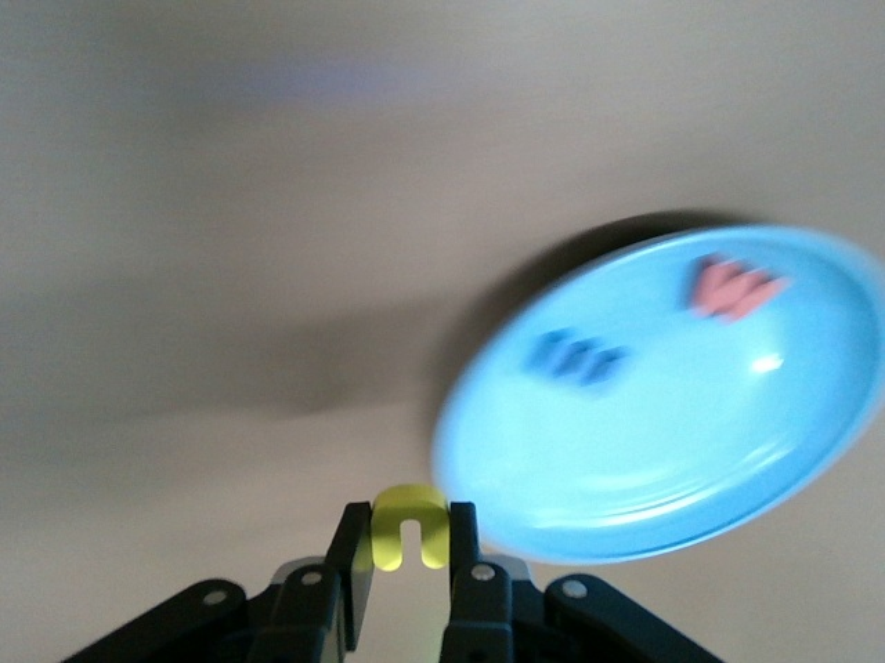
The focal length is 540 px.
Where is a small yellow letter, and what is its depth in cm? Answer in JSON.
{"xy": [410, 497], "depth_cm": 14.8}
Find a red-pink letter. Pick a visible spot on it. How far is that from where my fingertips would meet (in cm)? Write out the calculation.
Where the fingertips would meet: pixel (410, 528), depth ≈ 16.4 cm
Red-pink letter: pixel (730, 285), depth ≈ 20.5 cm
Ahead = object depth - fingertip depth = 20.5 - 16.4 = 4.1 cm
Right of the fingertips ≈ 12.1 cm
Down from the fingertips ≈ -7.8 cm
Straight-line distance = √(ahead² + right² + down²) = √(4.1² + 12.1² + (-7.8)²) = 15.0 cm
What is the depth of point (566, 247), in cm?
20.2
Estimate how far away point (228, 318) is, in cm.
20.3
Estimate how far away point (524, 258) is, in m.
0.202
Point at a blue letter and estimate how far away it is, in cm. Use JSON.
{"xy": [570, 357], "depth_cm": 22.3}
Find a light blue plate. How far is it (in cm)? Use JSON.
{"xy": [665, 399], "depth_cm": 25.2}
